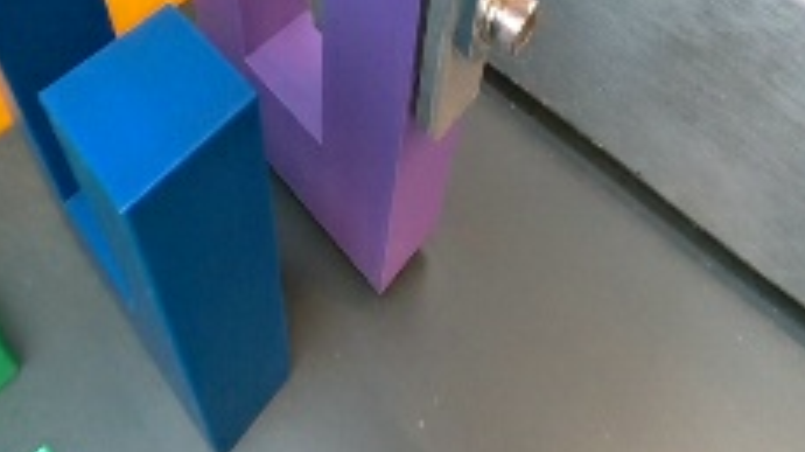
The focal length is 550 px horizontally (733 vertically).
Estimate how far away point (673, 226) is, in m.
0.220
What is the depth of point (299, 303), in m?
0.198
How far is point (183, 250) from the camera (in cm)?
10.9
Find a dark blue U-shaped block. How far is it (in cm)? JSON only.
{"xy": [159, 138], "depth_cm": 10.0}
